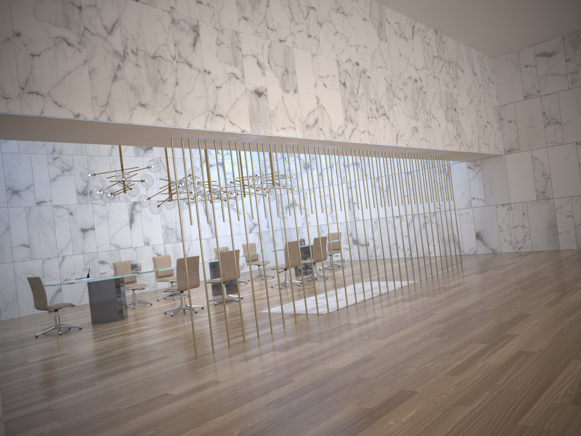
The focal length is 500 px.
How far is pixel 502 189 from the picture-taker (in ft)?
42.4

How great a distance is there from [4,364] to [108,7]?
4626 mm

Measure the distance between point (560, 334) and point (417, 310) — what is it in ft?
7.14

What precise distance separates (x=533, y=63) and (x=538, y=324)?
912 cm

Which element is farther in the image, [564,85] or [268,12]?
[564,85]

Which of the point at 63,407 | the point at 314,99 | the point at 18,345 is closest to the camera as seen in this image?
the point at 63,407

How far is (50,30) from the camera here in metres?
4.38

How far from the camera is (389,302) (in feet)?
25.2

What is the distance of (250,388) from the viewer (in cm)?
426

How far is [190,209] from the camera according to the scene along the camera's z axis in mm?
5647

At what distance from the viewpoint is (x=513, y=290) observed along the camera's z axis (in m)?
7.39

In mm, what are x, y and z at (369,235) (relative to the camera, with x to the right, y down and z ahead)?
(2465, 557, 15673)

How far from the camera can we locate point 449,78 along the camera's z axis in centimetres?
1072

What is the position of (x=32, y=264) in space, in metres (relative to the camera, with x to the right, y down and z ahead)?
(-5.99, 1.07, 11.69)

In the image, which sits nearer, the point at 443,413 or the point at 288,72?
the point at 443,413

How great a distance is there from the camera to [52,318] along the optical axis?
10.5 metres

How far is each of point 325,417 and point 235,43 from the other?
4434 mm

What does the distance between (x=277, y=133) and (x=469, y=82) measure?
6931mm

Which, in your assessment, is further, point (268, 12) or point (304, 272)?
point (304, 272)

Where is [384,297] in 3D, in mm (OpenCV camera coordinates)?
(1531, 1291, 8204)

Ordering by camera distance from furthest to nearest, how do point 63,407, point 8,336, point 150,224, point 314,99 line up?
1. point 150,224
2. point 8,336
3. point 314,99
4. point 63,407

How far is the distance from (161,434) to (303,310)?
439 centimetres

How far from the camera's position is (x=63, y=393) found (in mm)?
4794
